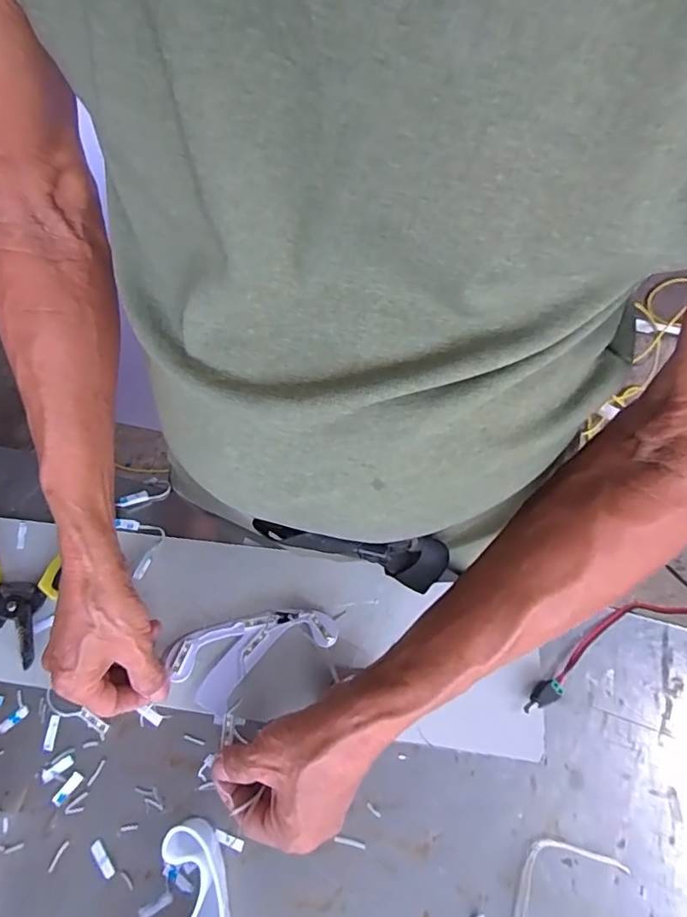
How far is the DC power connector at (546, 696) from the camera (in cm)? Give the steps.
Edges: (523, 707), (563, 687)
Physical size ≈ 3.5 cm
Apparent size = sqrt((563 - 523)^2 + (707 - 687)^2) = 45 px
Focal length ≈ 540 px
Distance = focal length * physical size / apparent size = 540 * 3.5 / 45 = 42.0 cm
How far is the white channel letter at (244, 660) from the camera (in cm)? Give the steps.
Edges: (192, 700), (327, 613)
Physical size ≈ 13.1 cm
Apparent size = sqrt((327 - 192)^2 + (700 - 613)^2) = 161 px
Distance = focal length * physical size / apparent size = 540 * 13.1 / 161 = 43.9 cm
